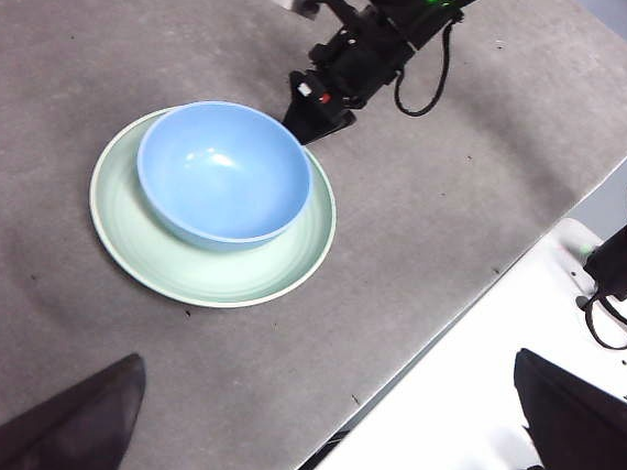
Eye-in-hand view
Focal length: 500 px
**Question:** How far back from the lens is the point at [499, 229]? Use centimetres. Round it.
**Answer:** 56 cm

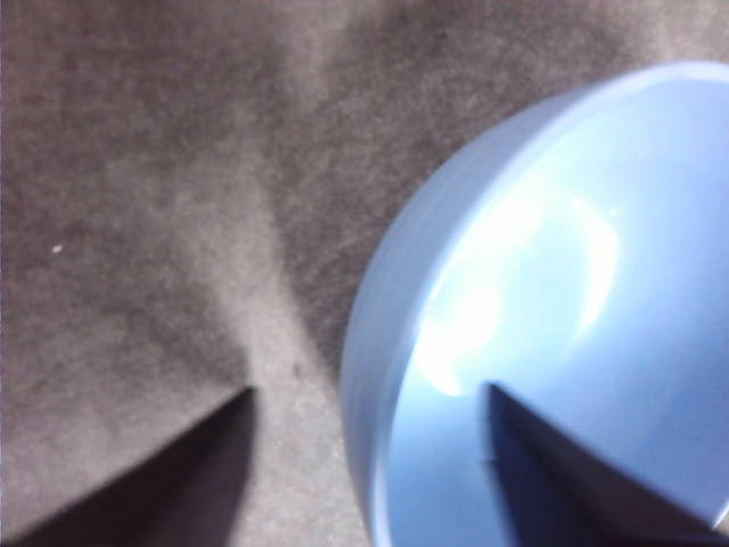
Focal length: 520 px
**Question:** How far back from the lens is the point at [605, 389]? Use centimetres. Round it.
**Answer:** 17 cm

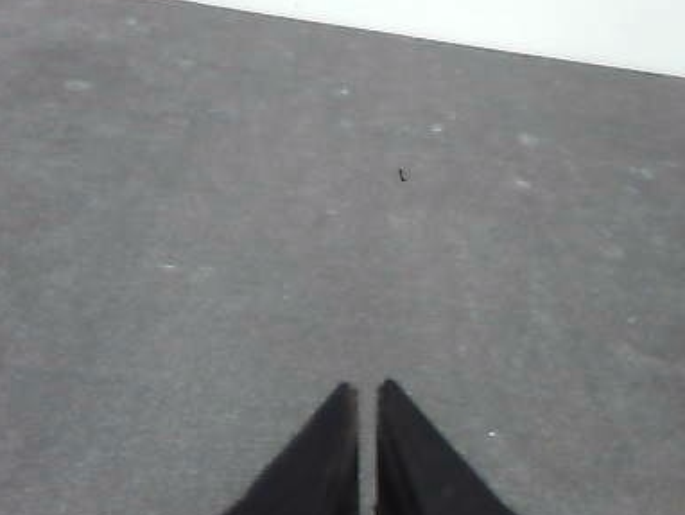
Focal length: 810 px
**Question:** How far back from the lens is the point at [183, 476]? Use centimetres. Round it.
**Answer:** 28 cm

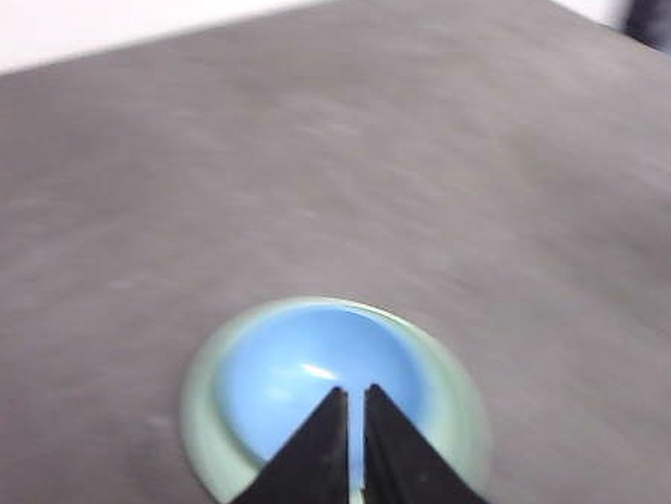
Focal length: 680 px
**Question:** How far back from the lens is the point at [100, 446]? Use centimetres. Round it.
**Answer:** 46 cm

